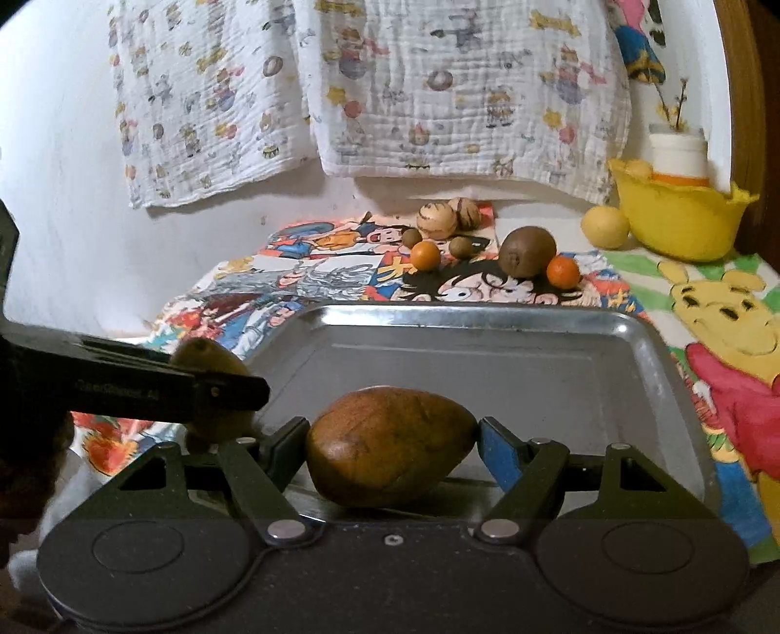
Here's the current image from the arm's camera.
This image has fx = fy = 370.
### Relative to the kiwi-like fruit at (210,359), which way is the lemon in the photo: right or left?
Right

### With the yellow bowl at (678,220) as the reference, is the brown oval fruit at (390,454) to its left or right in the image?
Left

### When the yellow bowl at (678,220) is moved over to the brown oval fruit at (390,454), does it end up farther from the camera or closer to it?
Closer

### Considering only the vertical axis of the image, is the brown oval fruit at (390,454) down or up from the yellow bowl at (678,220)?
Down

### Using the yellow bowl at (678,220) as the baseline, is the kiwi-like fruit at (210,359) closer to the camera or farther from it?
Closer

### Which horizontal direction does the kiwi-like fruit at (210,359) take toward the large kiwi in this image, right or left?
Right

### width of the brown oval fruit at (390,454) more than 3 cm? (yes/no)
Yes

